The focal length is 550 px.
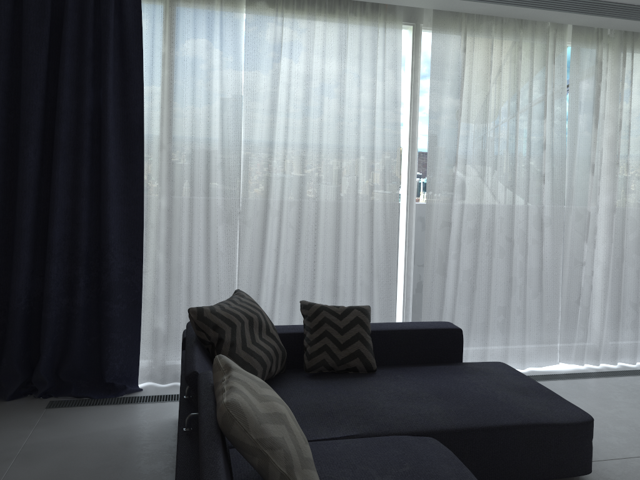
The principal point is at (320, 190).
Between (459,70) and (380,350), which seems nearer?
(380,350)

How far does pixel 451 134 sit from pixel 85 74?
7.92 feet

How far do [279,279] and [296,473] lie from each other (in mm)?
2079

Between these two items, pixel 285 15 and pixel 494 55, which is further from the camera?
pixel 494 55

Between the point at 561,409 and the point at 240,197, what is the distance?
218cm

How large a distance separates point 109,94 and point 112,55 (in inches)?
9.5

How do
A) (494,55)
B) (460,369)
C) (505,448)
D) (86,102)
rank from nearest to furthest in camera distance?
(505,448) < (460,369) < (86,102) < (494,55)

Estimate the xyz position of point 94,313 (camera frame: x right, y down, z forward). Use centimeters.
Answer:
(-140, 76, 343)

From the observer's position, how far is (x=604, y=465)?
270cm

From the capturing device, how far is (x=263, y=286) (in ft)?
12.0

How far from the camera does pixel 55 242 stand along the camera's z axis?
10.7 ft

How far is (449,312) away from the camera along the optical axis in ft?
12.9

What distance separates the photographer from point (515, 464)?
2442 mm

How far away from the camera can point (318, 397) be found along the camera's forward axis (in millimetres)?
2565

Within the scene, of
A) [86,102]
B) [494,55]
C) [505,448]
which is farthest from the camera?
[494,55]

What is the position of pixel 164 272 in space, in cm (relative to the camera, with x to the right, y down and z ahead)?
(-99, 52, 351)

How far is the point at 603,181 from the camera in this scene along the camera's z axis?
13.9 feet

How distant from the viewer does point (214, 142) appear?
11.8 ft

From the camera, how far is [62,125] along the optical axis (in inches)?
129

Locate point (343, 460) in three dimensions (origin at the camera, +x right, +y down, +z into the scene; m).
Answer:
(0.09, 0.99, 2.03)

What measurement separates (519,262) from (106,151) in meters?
2.95

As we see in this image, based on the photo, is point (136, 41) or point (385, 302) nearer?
point (136, 41)

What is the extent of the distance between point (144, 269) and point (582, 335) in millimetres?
3230
